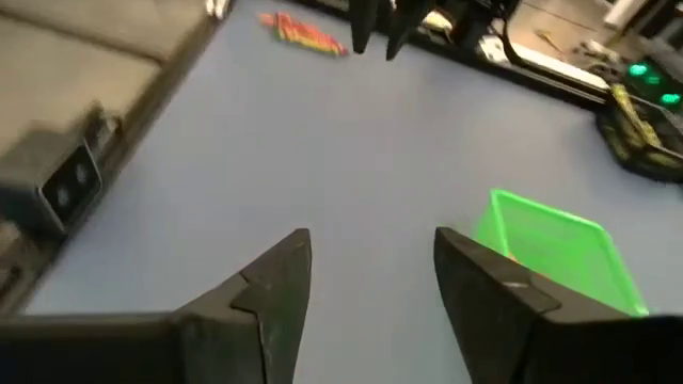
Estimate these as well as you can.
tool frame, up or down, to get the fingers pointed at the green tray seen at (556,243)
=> Down
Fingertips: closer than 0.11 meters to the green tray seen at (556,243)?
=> No
